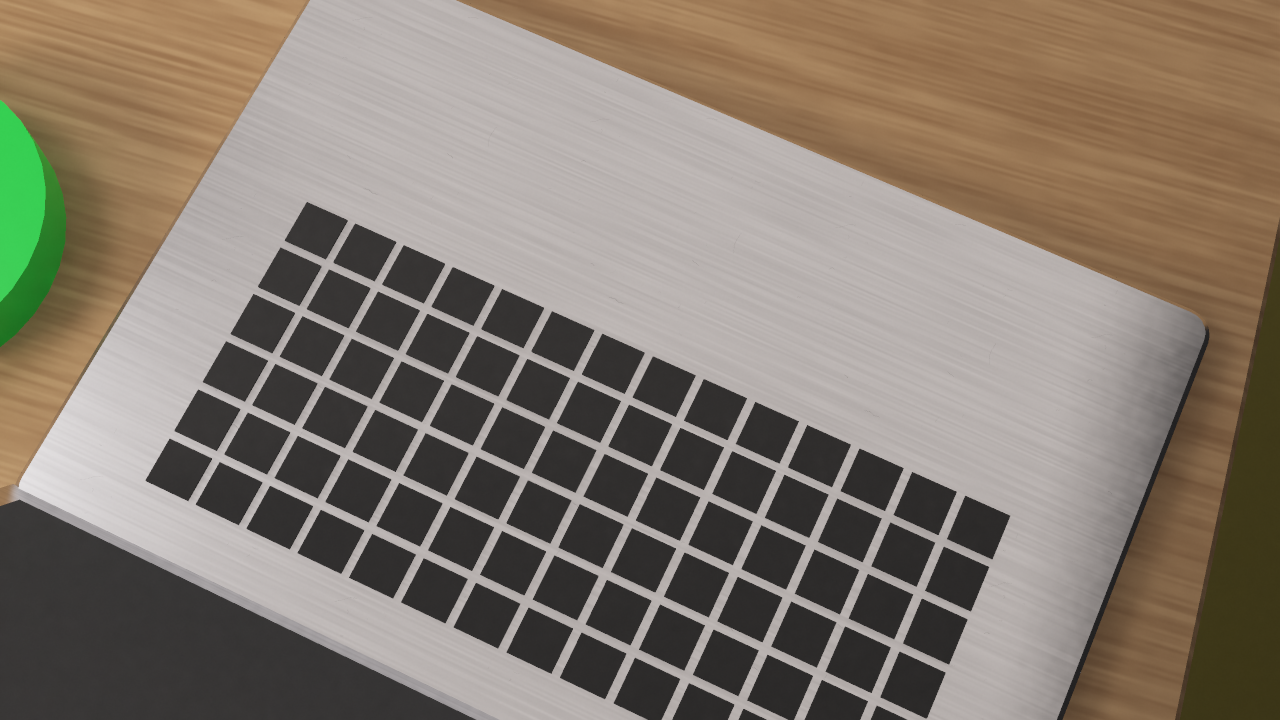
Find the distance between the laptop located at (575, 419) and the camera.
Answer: about 23.5 inches
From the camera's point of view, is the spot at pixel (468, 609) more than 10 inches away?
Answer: yes
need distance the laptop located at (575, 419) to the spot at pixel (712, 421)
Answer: about 1.8 inches
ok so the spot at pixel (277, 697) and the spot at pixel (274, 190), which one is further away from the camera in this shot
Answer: the spot at pixel (274, 190)
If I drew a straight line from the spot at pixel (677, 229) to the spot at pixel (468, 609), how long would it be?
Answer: about 5.9 inches
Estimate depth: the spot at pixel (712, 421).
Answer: about 23.5 inches
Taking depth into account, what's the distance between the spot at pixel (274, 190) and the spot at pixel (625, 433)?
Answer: about 6.0 inches
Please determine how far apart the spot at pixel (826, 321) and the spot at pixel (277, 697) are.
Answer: about 8.8 inches
